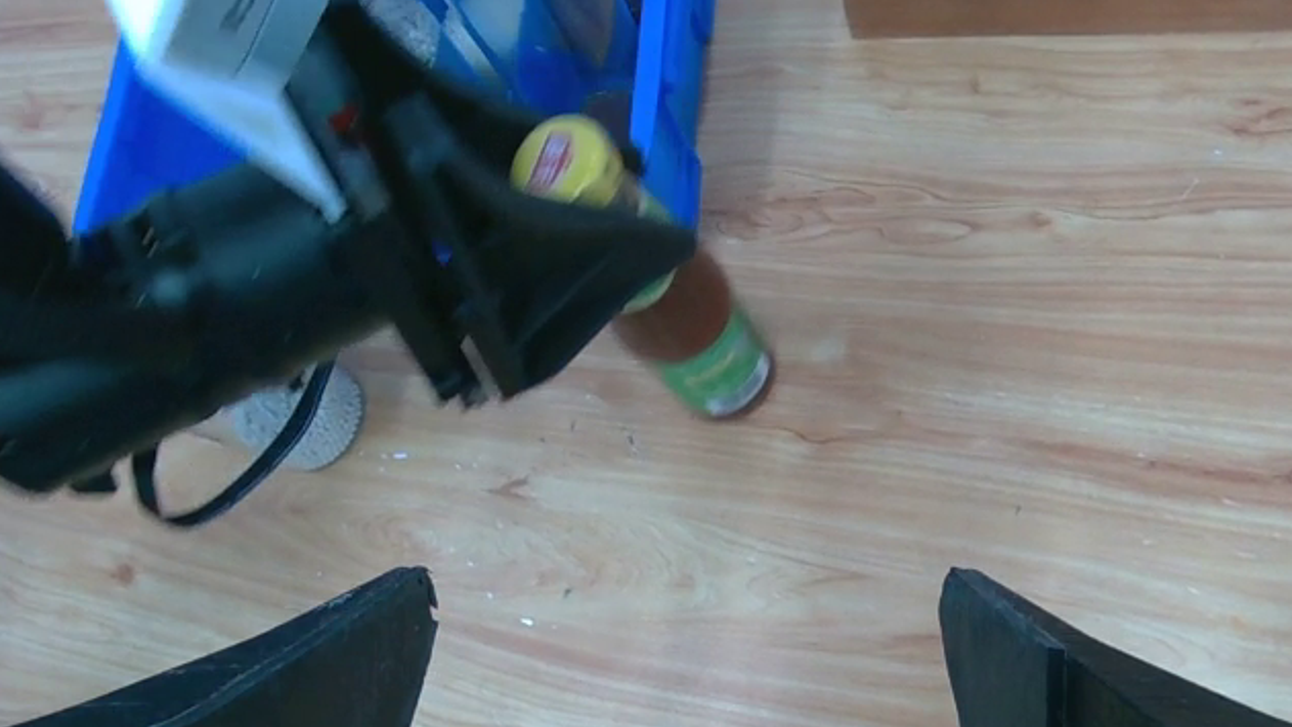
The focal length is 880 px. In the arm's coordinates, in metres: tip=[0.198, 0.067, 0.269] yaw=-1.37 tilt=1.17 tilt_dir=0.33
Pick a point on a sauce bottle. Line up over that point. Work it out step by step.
Sauce bottle: pixel (680, 326)
Spot straight below the gripper: (869, 674)
Gap right in the image ~ -0.054 m
Gap up in the image ~ 0.124 m
Image right, in the arm's axes = (cos(yaw), sin(yaw)) = (cos(-1.37), sin(-1.37)) = (0.199, -0.980)
Image up, in the arm's axes = (-sin(yaw), cos(yaw)) = (0.980, 0.199)
Move = gap right * image right + gap up * image up = -0.054 * (0.199, -0.980) + 0.124 * (0.980, 0.199) = (0.111, 0.078) m
Goal = tip + move = (0.198, 0.067) + (0.111, 0.078) = (0.309, 0.145) m
Length of the move = sqrt(0.111**2 + 0.078**2) = 0.136 m
Lined up already (within 0.02 m)? 0.136 >= 0.02, so no
